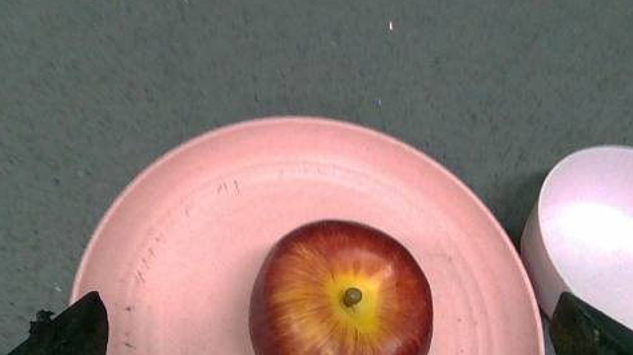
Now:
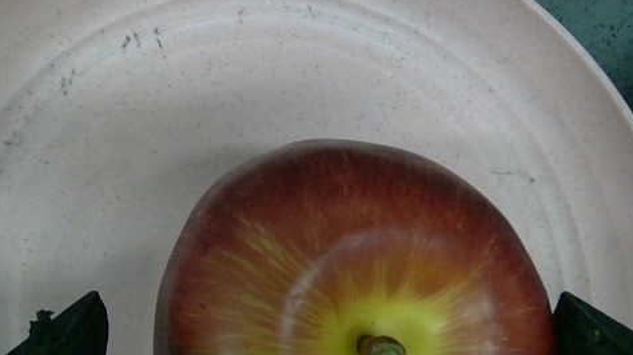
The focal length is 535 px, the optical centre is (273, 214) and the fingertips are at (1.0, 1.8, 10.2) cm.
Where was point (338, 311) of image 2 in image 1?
[334, 279]
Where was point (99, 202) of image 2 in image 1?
[205, 270]
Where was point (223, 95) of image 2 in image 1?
[272, 215]
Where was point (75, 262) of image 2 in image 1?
[193, 302]
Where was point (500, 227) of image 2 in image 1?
[400, 249]
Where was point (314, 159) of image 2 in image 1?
[322, 223]
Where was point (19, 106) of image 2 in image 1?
[164, 220]
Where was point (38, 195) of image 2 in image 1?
[172, 267]
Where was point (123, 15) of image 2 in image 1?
[219, 174]
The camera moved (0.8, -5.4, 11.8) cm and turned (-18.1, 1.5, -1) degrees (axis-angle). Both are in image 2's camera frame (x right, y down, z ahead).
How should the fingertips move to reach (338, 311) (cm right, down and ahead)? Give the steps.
In image 1: (334, 279)
Lens distortion: small
Without the rotation = (334, 279) rotated by (18.1, -1.5, 1) degrees = (321, 109)
Parallax in y = 109 − 311 = -202 px
Pixels from centre = 109 − 214 = -105 px
Depth = (focal length × move down − pixels from centre × move ahead) ÷ parallax = (535 × (-5.4) − (-105) × 11.8) ÷ (-202) = (-2889 − (-1239)) ÷ (-202) = -1650 ÷ (-202) = 8.2 cm
Right of the camera = (x − centre x) × depth ÷ focal length = (338 − 273) × 8.2 ÷ 535 = 1.0 cm
Down from the camera = (y − centre y) × depth ÷ focal length = (311 − 214) × 8.2 ÷ 535 = 1.5 cm
Offset = (right, down, depth) − fingertips = (1.0, 1.5, 8.2) − (1.0, 1.8, 10.2) = (0.0, -0.3, -2.0) cm
Between the fingers? maybe
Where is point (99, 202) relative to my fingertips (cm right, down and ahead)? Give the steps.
In image 1: (205, 270)
Lens distortion: small
Without the rotation = (205, 270) rotated by (18.1, -1.5, 1) degrees = (190, 98)
Parallax in y = 98 − 202 = -104 px
Pixels from centre = 98 − 214 = -116 px
Depth = (focal length × move down − pixels from centre × move ahead) ÷ parallax = (535 × (-5.4) − (-116) × 11.8) ÷ (-104) = (-2889 − (-1368.8)) ÷ (-104) = -1520.2 ÷ (-104) = 14.6 cm
Right of the camera = (x − centre x) × depth ÷ focal length = (99 − 273) × 14.6 ÷ 535 = -4.7 cm
Down from the camera = (y − centre y) × depth ÷ focal length = (202 − 214) × 14.6 ÷ 535 = -0.3 cm
Offset = (right, down, depth) − fingertips = (-4.7, -0.3, 14.6) − (1.0, 1.8, 10.2) = (-5.7, -2.1, 4.4) cm
Between the fingers? no
